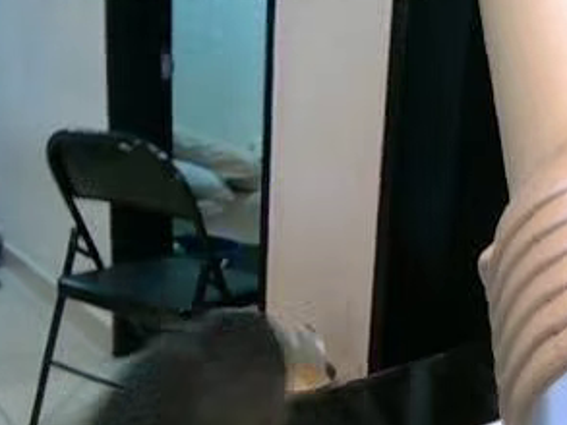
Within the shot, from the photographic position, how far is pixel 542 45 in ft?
0.464

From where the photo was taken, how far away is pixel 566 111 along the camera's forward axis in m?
0.120

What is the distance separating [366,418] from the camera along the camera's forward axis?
18.75 inches

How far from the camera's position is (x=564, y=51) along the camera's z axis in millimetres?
136

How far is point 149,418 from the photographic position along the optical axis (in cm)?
7.4

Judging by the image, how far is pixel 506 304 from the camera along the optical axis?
3.84 inches

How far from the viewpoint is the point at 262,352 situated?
92 mm
